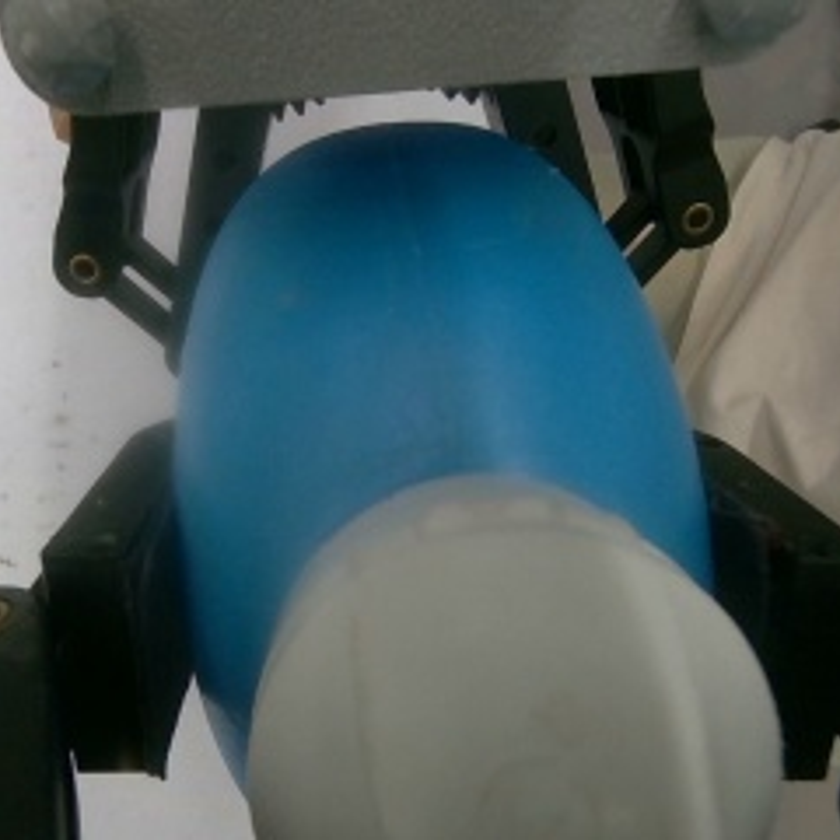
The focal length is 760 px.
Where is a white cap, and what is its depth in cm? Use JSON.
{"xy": [512, 691], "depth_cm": 5.3}
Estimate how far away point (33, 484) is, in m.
0.314
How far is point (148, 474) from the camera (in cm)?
9.1
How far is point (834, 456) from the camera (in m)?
0.366
